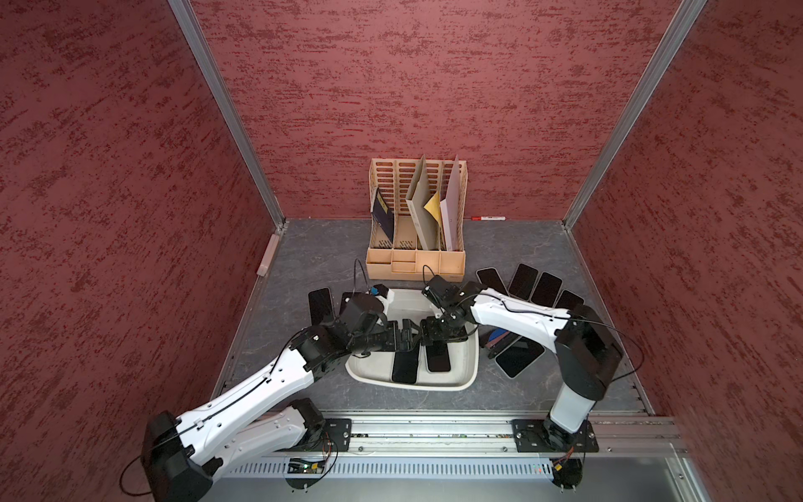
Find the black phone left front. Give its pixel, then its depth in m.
(321, 300), 0.997 m
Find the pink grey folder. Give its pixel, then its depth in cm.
(450, 228), 95.9 cm
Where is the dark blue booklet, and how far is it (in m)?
(382, 212), 1.138 m
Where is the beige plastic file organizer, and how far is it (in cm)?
(418, 208), 91.6 cm
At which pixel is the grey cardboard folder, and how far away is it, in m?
(429, 226), 1.029 m
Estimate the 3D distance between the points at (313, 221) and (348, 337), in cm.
78.0
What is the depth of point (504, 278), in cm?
105.3
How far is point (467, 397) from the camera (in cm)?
82.0
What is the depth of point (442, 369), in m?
0.813
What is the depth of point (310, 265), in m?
1.092
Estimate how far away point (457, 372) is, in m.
0.857
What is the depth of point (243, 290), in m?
1.016
